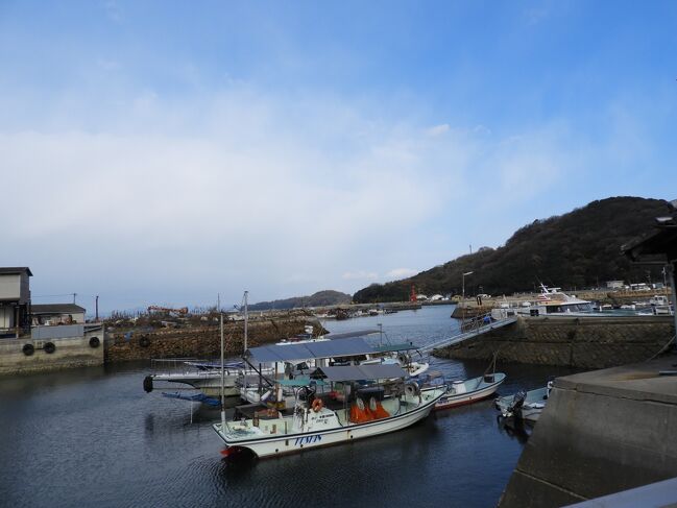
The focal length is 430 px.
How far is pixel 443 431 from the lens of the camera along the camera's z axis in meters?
19.5

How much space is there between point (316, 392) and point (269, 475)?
20.9ft

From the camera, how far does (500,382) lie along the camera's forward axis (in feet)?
80.0

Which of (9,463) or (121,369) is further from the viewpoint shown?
(121,369)

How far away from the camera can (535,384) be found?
86.4ft

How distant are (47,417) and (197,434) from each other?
10264 millimetres

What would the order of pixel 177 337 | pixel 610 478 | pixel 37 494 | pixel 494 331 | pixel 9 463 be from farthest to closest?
pixel 177 337, pixel 494 331, pixel 9 463, pixel 37 494, pixel 610 478

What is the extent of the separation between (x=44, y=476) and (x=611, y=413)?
1895 cm

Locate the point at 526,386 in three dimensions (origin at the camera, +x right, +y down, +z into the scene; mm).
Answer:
(11448, 8094, 26200)

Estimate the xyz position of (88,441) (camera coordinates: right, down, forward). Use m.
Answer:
(-11.59, 8.70, 19.91)

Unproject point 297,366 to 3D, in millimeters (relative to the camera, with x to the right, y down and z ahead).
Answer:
(-2638, 7320, 27874)

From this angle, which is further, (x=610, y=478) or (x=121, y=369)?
(x=121, y=369)

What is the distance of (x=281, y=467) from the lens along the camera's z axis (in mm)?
15951

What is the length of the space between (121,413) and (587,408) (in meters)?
25.2

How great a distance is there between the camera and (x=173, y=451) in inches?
722

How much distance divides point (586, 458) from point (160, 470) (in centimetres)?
1490

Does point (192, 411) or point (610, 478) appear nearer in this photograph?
point (610, 478)

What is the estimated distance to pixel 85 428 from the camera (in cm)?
2209

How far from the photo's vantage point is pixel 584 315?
1299 inches

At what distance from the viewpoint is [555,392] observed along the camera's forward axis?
8.03m

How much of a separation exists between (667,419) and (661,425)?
4.3 inches

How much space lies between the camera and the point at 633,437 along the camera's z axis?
659 centimetres

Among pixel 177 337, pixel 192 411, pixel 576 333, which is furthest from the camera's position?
pixel 177 337
